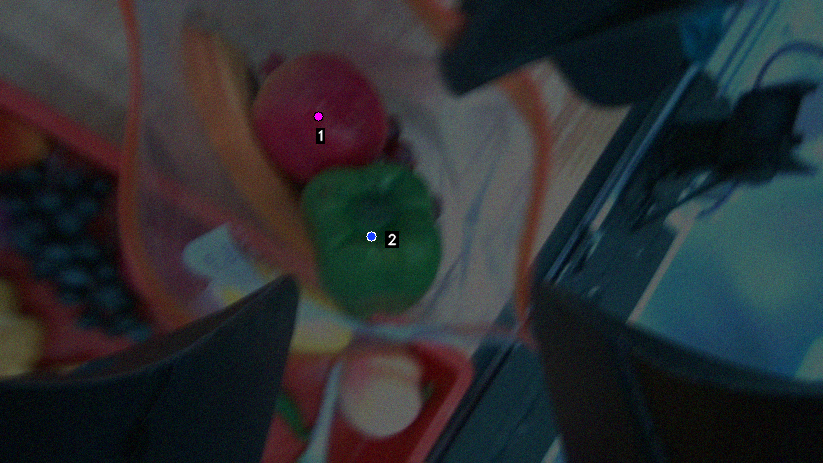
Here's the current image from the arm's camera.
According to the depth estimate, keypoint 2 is 202 mm from the camera.
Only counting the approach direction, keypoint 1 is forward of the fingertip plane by 102 mm.
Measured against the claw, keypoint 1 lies left.
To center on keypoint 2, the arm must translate left.
